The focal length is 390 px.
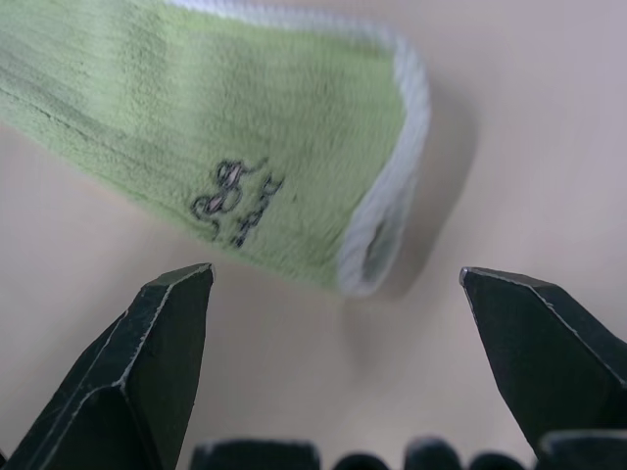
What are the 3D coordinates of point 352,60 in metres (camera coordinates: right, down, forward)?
(0.018, -0.074, 0.163)

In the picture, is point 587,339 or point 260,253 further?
point 260,253

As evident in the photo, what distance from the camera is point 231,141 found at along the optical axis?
0.164 meters

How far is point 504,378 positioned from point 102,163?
183 mm

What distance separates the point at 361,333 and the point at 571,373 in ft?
0.254

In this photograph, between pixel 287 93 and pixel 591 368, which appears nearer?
pixel 591 368

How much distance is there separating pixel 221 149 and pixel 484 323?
0.399ft

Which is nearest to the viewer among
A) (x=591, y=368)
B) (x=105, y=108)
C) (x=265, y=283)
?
(x=591, y=368)

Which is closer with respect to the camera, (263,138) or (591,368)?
(591,368)

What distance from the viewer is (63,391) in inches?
2.22

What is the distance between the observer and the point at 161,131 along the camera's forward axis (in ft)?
0.573

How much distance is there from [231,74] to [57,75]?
0.336 ft

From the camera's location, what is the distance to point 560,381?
2.65 inches

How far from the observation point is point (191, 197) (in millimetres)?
164

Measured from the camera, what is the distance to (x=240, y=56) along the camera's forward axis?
0.568 feet

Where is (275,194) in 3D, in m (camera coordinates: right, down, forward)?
(-0.013, -0.016, 0.154)

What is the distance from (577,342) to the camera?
2.49 inches

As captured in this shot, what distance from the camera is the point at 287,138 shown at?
0.159 meters

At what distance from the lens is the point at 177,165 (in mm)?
168

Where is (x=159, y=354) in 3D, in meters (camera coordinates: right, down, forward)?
(-0.026, 0.020, 0.066)

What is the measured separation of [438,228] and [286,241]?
56 millimetres

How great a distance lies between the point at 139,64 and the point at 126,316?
6.32 inches

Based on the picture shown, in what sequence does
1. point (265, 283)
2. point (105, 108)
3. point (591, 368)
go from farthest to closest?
1. point (105, 108)
2. point (265, 283)
3. point (591, 368)
